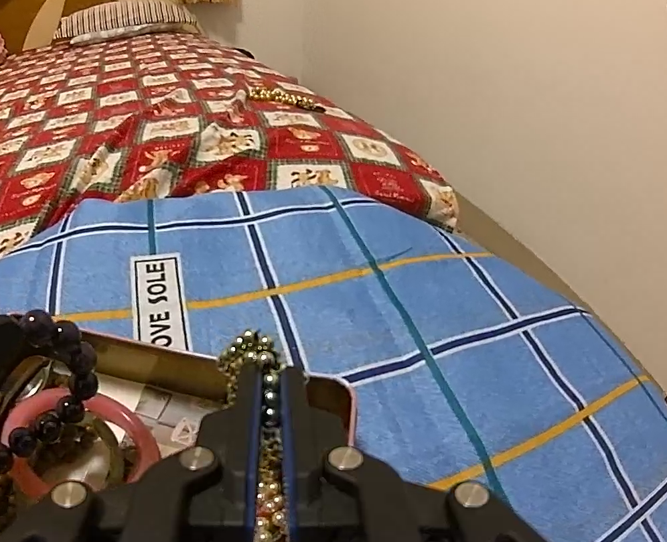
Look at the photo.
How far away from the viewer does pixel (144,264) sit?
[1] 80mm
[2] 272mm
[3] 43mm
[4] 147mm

2

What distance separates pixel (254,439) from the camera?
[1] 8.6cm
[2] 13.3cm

1

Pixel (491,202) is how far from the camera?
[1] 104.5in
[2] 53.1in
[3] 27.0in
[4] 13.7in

2

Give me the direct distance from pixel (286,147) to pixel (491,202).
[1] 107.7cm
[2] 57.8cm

1

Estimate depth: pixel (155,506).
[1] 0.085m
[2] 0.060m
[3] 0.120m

2

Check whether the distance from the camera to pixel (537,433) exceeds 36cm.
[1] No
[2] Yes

1

